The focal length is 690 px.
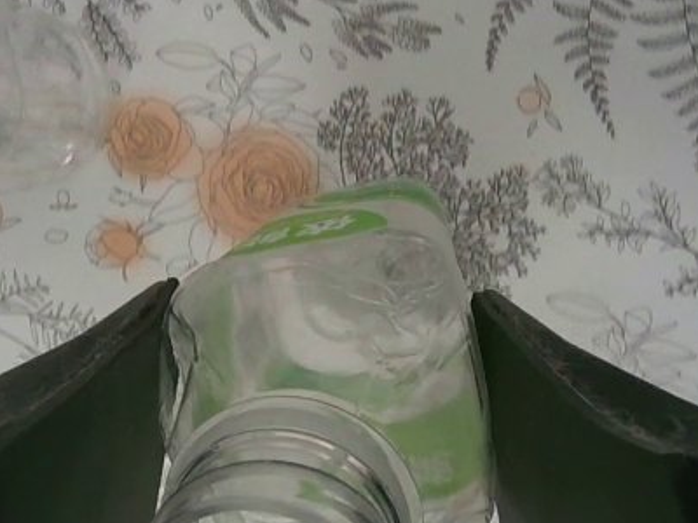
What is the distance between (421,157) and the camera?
219 mm

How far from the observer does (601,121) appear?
0.694 feet

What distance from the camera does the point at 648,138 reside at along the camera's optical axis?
0.21 metres

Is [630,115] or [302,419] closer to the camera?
[302,419]

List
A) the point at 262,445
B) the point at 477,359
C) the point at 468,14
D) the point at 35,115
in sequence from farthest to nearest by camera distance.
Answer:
the point at 35,115
the point at 468,14
the point at 477,359
the point at 262,445

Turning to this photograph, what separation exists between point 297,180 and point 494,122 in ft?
0.22

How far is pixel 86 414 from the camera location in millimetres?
91

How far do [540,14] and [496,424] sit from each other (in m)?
0.14

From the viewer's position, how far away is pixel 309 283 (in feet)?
0.43

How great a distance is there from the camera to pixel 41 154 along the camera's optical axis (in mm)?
233

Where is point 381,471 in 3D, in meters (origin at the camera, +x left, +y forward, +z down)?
(-0.005, 0.116, 0.035)

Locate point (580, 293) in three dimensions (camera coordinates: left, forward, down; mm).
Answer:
(-74, 223, 10)

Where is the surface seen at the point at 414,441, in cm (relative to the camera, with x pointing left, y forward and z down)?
(-1.2, 12.5, 3.2)

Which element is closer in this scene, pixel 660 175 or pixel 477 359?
pixel 477 359

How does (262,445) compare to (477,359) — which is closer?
(262,445)

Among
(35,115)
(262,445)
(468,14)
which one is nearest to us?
(262,445)

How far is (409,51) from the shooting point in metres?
0.21

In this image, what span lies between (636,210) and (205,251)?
0.14m

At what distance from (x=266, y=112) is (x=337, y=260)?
0.10 m

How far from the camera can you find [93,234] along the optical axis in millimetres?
237

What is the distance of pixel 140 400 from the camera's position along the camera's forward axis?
0.379 feet

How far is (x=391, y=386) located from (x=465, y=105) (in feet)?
0.39

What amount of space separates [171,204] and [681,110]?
0.544 feet
